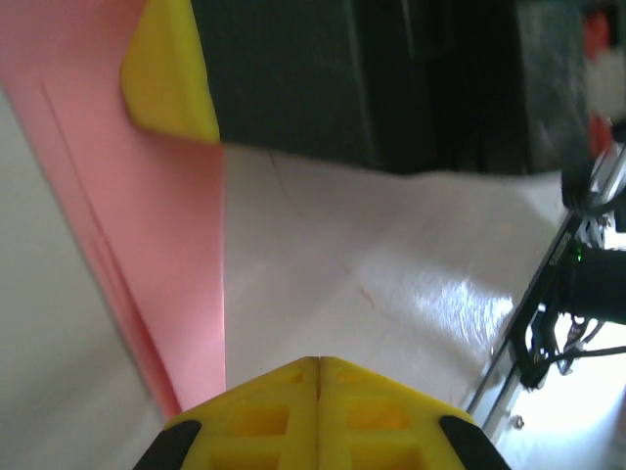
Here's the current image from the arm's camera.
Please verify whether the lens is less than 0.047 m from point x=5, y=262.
No
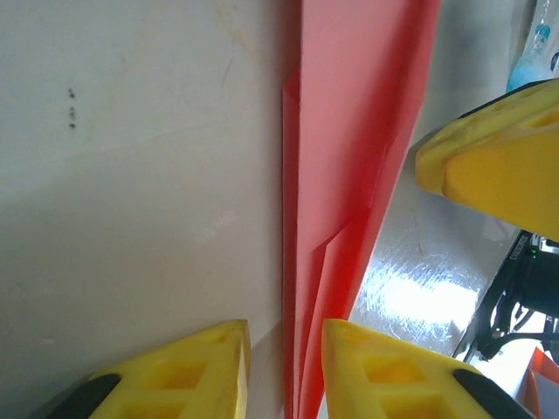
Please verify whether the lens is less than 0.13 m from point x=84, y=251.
Yes
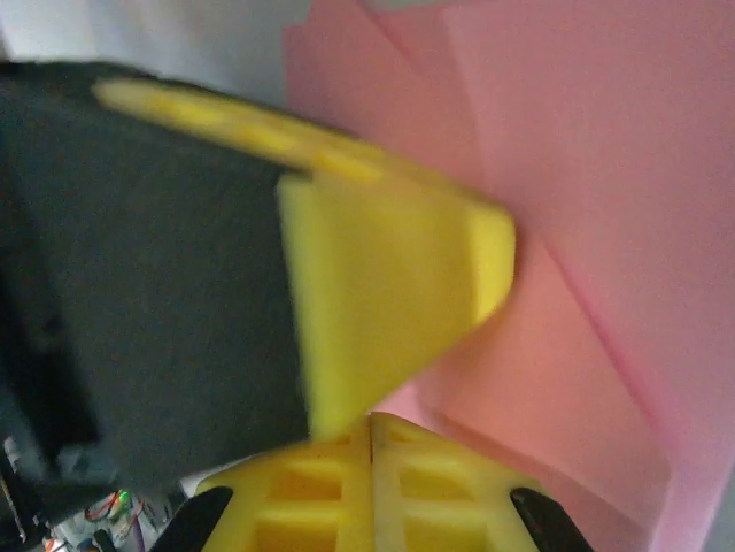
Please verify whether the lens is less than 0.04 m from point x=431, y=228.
No
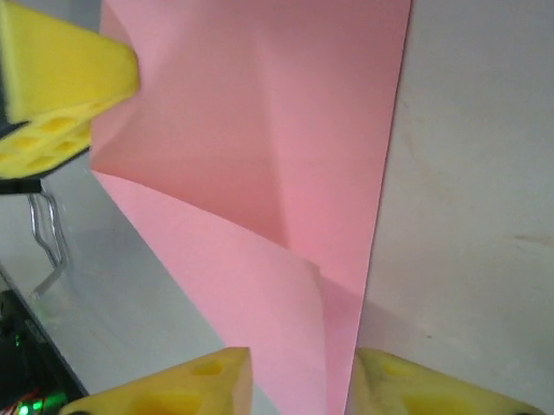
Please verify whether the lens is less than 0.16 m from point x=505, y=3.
Yes
